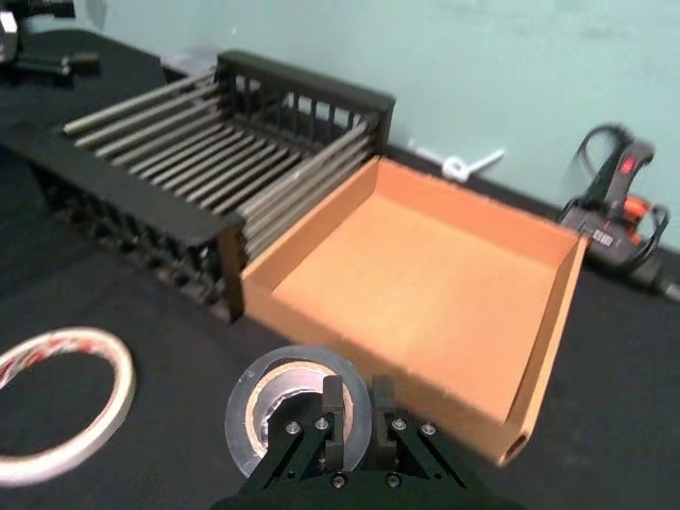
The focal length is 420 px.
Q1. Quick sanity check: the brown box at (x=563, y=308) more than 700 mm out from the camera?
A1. nope

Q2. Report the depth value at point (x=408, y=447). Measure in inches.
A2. 5.8

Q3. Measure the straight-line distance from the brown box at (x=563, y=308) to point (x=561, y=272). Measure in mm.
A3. 74

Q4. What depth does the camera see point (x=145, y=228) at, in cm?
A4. 33.4

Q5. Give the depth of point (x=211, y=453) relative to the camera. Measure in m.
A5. 0.236

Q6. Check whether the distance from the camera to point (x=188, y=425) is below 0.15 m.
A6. nope

